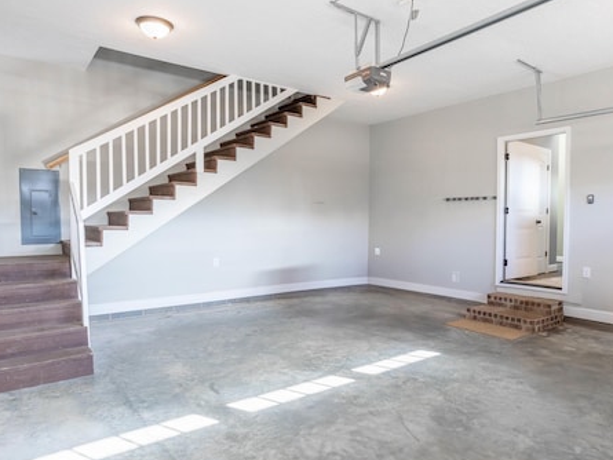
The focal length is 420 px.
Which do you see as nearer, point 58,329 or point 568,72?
point 58,329

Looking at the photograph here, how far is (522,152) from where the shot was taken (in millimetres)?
5769

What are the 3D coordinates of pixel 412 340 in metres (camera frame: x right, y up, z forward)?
(1.11, -1.15, 4.26)

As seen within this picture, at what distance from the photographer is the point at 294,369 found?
352 centimetres

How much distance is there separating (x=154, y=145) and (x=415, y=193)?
400cm

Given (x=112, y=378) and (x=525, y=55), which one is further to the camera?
(x=525, y=55)

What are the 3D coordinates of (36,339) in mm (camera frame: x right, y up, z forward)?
(-2136, -882, 3566)

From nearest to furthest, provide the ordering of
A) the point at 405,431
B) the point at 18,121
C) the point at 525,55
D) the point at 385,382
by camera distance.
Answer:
the point at 405,431 < the point at 385,382 < the point at 525,55 < the point at 18,121

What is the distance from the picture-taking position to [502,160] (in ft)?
18.4

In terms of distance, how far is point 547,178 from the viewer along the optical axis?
6363 millimetres

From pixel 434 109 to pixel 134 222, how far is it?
15.2 ft

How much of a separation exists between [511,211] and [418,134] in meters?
2.04

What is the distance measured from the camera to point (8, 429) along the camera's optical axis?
2677mm

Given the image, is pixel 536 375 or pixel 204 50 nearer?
pixel 536 375

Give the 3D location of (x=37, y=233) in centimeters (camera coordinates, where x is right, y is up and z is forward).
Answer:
(-307, -5, 521)

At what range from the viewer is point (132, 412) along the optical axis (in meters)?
2.83

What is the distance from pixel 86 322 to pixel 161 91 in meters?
3.37

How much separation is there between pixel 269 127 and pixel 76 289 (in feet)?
9.77

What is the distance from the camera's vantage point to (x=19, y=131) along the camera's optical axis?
16.8ft

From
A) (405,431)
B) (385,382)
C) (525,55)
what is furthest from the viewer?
(525,55)

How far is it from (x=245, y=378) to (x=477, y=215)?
4.18 meters

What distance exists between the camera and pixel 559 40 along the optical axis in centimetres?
387

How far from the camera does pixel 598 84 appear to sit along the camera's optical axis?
4.58 meters
